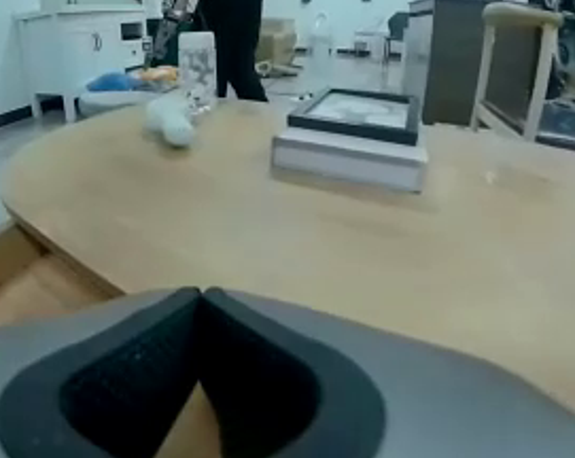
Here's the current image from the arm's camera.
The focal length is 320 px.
Along the viewing direction, how far away is the point at [98, 157], in inches? about 14.0 inches
Work out whether the point at [501, 49] or the point at [276, 253] is the more distant one. the point at [501, 49]
For this image, determine the depth of the point at [317, 295]. Measure in inches. about 8.7 inches
Tell me the distance between the point at [85, 111] and the point at [98, 157]. Measure in inches. about 60.2 inches
distance camera the point at [85, 111]
Measure in inches. about 58.2 inches
What depth would a depth sensor at the camera report for the point at [450, 28], in inches? about 44.8 inches
